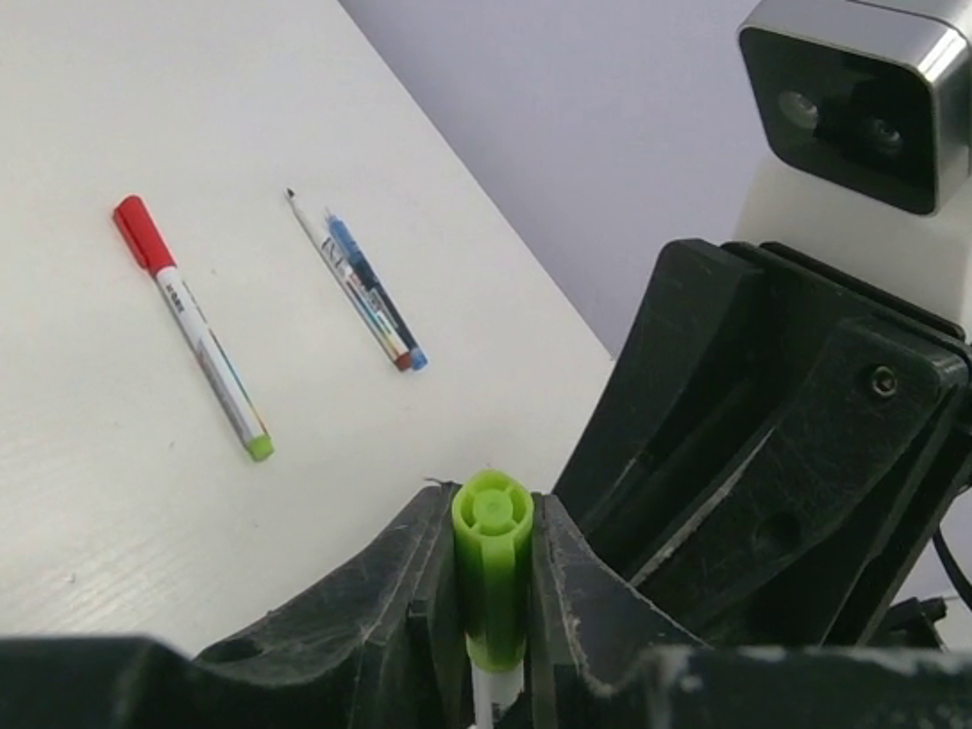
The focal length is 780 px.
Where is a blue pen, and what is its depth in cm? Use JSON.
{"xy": [376, 293], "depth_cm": 47.5}
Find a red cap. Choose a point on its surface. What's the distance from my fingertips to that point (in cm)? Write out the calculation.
Where the fingertips would meet: at (496, 505), depth ≈ 14.9 cm
Red cap: at (145, 242), depth ≈ 35.2 cm
Forward = object depth - fingertip depth = 35.2 - 14.9 = 20.3 cm
Right of the fingertips ≈ -16.7 cm
Down from the fingertips ≈ -9.7 cm
Total distance = sqrt(forward^2 + right^2 + down^2) = sqrt(20.3^2 + (-16.7)^2 + (-9.7)^2) = 28.0 cm
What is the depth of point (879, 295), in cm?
16.2
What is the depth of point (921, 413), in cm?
13.8
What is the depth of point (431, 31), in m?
0.741
